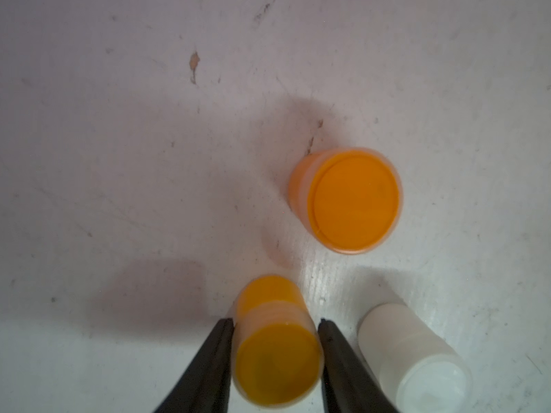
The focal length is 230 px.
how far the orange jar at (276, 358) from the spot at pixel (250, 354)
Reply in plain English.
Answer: The segment joining the orange jar at (276, 358) and the spot at pixel (250, 354) has a length of 9 millimetres.
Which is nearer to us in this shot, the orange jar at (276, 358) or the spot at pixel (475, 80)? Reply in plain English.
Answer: When the orange jar at (276, 358) and the spot at pixel (475, 80) are compared by distance to the camera, the closer is the orange jar at (276, 358).
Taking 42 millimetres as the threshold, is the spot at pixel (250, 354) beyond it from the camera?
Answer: yes
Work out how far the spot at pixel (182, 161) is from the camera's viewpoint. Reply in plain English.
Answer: Judging by eye, the spot at pixel (182, 161) is 97 millimetres from the camera.
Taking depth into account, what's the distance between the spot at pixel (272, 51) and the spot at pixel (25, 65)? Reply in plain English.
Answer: The estimated distance from the spot at pixel (25, 65) to the spot at pixel (272, 51) is 93 millimetres.
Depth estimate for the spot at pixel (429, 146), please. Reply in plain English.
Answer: The distance between the lens and the spot at pixel (429, 146) is 108 millimetres.
